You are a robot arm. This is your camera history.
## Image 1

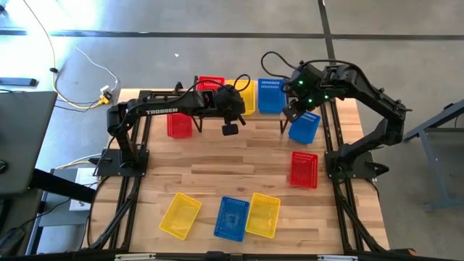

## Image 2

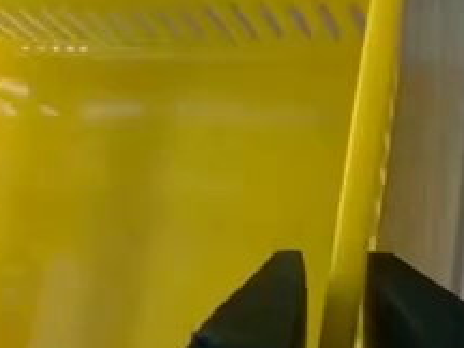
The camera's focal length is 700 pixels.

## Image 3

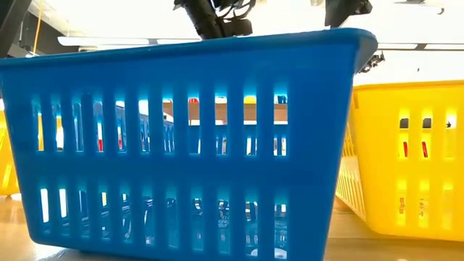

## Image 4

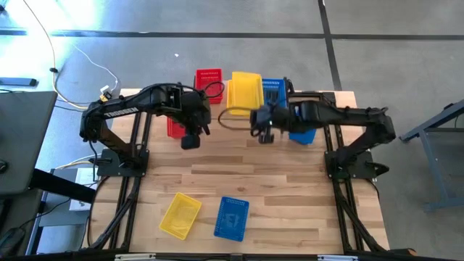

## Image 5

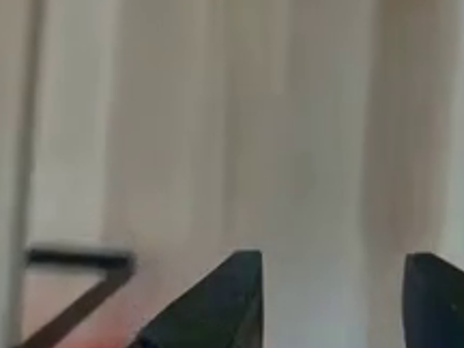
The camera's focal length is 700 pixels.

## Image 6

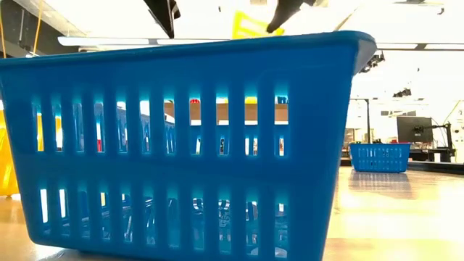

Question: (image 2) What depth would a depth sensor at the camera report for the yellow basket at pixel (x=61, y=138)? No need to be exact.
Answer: Around 0.20 m.

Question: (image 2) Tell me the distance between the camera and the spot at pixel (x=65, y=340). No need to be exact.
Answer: 0.19 m from the camera.

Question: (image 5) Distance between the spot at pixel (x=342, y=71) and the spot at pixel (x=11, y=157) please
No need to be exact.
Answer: Looks like 0.19 m.

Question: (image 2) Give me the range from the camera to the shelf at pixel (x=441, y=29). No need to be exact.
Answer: It's roughly 0.16 m from the lens.

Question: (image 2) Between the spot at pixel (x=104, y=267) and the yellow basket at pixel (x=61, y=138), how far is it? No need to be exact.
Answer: That's roughly 0.04 m.

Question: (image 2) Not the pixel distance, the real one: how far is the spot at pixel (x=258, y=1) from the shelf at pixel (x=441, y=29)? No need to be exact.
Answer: The distance is about 0.04 m.

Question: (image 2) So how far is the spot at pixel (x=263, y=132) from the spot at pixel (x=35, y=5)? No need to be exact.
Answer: Somewhere around 0.07 m.

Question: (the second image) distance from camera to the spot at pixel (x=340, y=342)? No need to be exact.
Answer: Its depth is about 0.10 m.

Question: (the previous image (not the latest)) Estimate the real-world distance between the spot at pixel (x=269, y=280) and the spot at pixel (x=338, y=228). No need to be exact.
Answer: approx 0.05 m

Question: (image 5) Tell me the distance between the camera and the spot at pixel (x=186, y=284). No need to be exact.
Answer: It's 0.37 m away.

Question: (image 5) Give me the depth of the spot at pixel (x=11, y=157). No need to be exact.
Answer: Its depth is about 0.23 m.

